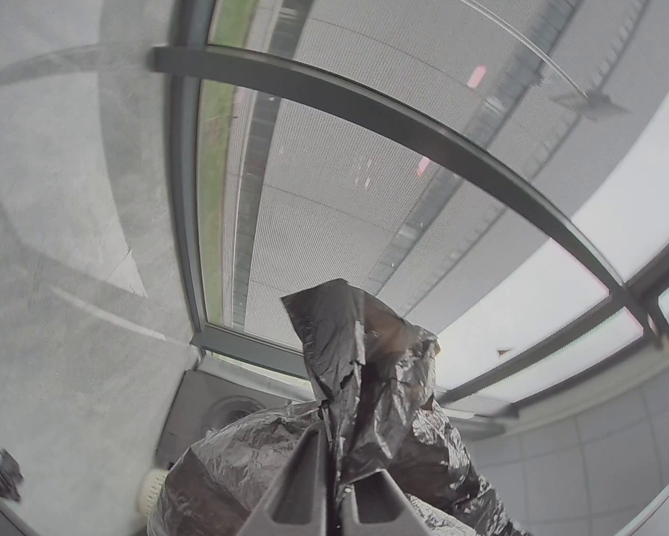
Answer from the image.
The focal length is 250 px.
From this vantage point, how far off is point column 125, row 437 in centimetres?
Point column 125, row 437 lies at roughly 67.2 centimeters from the camera.

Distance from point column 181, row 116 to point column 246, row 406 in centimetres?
The distance from point column 246, row 406 to point column 181, row 116 is 145.4 centimeters.

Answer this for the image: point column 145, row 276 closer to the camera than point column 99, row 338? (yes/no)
no

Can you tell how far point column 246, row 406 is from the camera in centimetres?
The z-distance from the camera to point column 246, row 406 is 131.0 centimeters.

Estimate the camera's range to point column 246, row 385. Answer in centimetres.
Along the camera's viewing axis, point column 246, row 385 is 144.9 centimeters out.

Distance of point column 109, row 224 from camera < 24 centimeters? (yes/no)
no

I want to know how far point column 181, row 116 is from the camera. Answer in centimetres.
The picture puts point column 181, row 116 at a depth of 54.7 centimeters.

